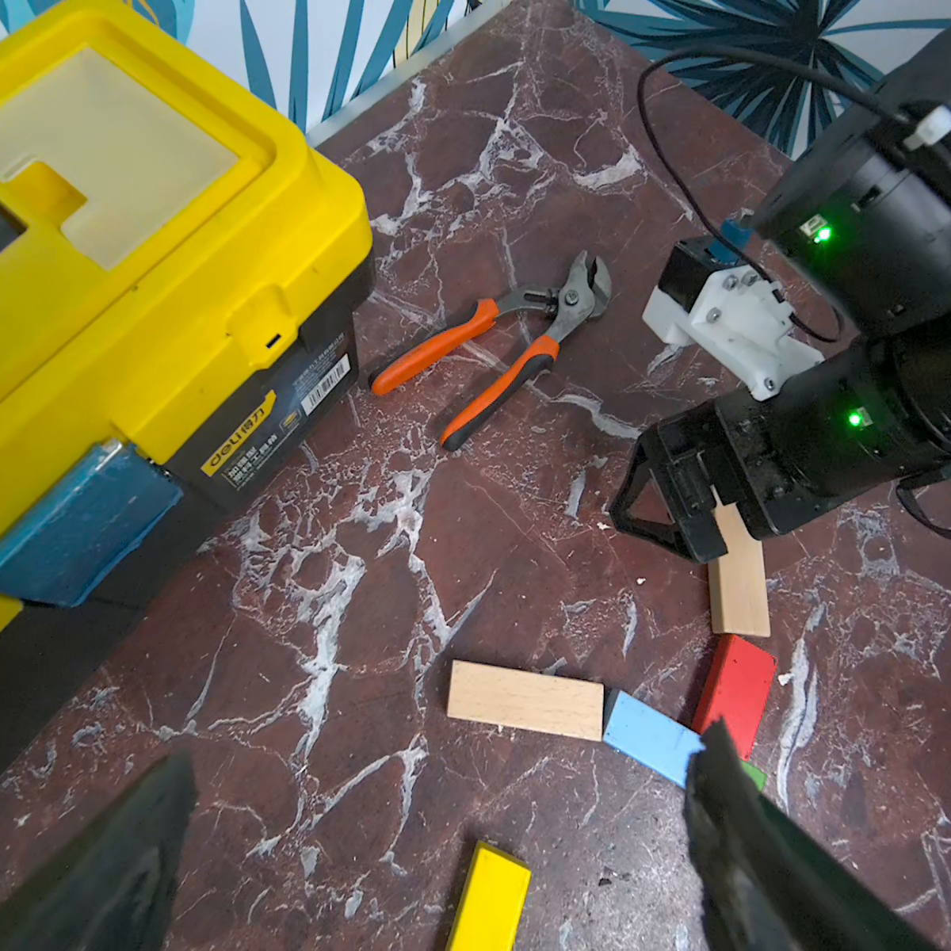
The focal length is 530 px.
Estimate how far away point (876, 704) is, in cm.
33.0
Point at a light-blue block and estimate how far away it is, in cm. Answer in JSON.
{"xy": [646, 735], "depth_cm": 30.6}
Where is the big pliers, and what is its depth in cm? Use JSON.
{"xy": [577, 302], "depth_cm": 39.8}
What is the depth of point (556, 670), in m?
0.330
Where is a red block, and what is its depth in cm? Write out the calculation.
Position in the image: (735, 695)
Endpoints: (707, 686), (765, 705)
Size in pixels = sqrt((765 - 707)**2 + (705 - 686)**2) = 61 px
Physical size ~ 3.4 cm
Distance from the camera = focal length * physical size / size in pixels = 530 * 3.4 / 61 = 29.5 cm
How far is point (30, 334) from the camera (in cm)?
18.6
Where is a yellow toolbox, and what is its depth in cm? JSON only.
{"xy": [17, 334], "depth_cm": 18.6}
